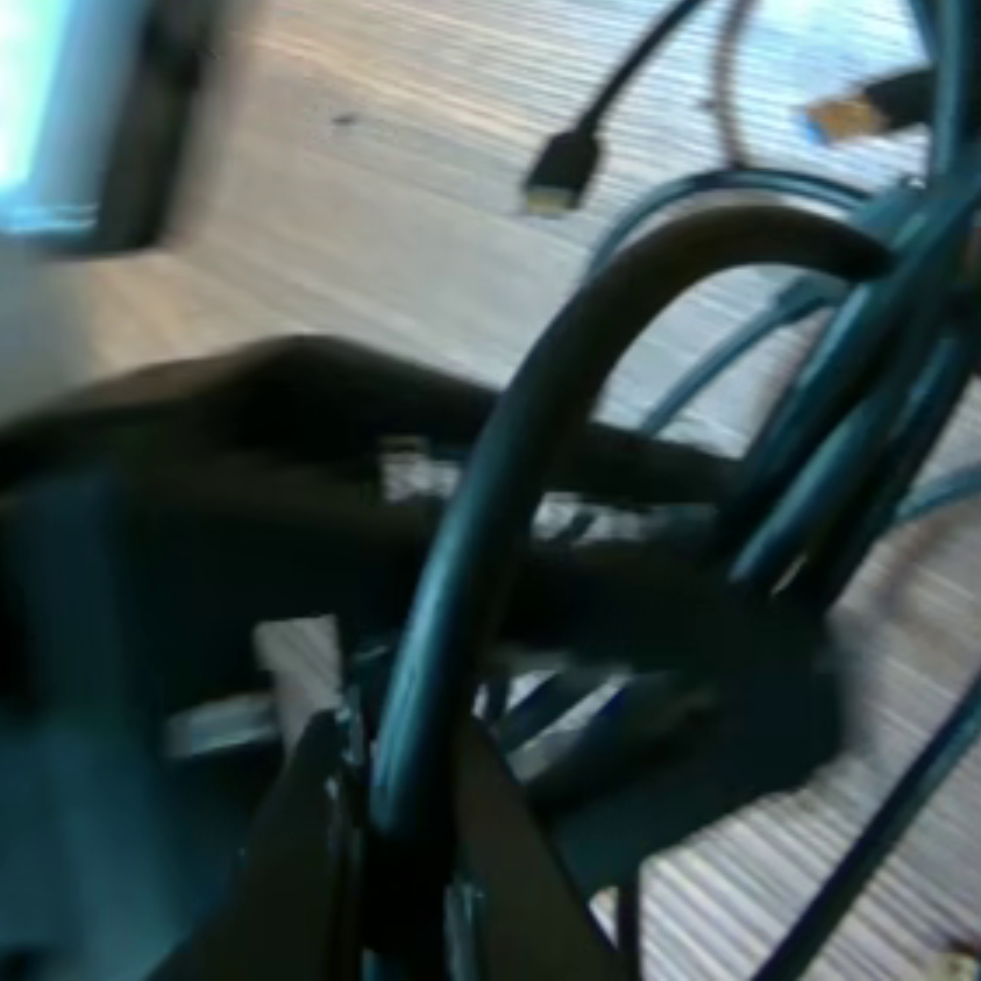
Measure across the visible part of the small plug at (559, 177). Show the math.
Actual size: about 2.9 cm
Opposite edges: (541, 213), (585, 126)
Size in the image = sqrt((585 - 541)^2 + (213 - 126)^2) = 97 px
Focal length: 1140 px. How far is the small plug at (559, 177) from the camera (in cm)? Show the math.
Distance from the camera = focal length * actual size / size in the image = 1140 * 2.9 / 97 = 34.1 cm
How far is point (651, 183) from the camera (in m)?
0.316
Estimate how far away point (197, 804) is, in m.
0.109
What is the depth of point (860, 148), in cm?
26.9
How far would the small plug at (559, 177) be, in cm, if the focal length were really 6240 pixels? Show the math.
Distance from the camera = focal length * actual size / size in the image = 6240 * 2.9 / 97 = 186.6 cm
